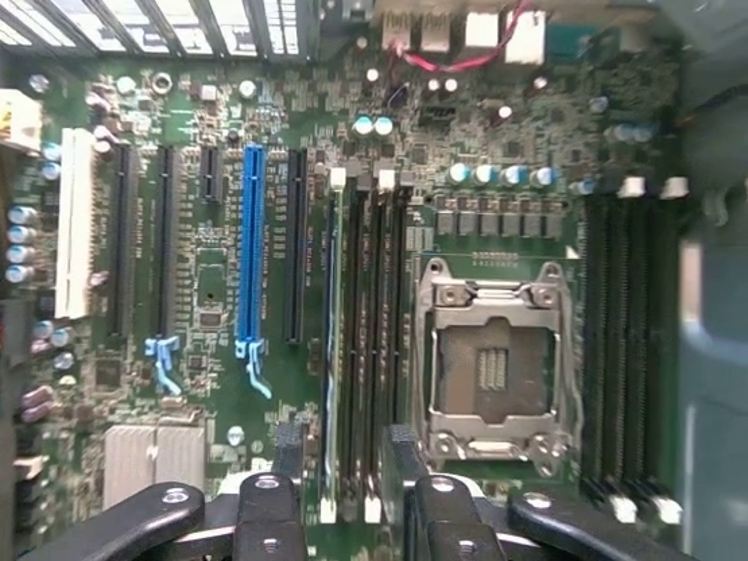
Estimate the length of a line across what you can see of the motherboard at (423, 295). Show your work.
Physical span ≈ 30.9 cm
Endpoints: (37, 311), (672, 286)
Apparent span = √((672 - 37)² + (311 - 286)²) = 635 px
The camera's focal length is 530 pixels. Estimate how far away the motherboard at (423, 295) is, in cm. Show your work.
Distance from the camera = focal length × physical span / apparent span = 530 × 30.9 / 635 = 25.8 cm
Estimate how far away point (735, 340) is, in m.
0.229
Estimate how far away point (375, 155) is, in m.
0.258
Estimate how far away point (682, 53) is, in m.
0.262
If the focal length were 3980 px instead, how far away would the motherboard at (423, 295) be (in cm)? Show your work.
Distance from the camera = focal length × physical span / apparent span = 3980 × 30.9 / 635 = 193.7 cm
